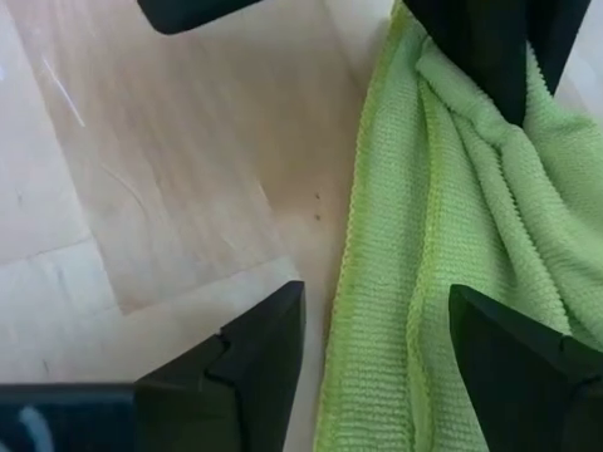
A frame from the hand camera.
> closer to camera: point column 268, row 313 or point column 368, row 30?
point column 268, row 313
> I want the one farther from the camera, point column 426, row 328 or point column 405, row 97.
point column 405, row 97
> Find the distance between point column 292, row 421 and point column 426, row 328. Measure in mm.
44mm
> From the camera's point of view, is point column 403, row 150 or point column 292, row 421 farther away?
point column 403, row 150
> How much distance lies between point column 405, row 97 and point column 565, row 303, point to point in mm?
84mm
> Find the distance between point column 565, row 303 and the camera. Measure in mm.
116mm
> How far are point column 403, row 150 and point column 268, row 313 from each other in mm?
75mm
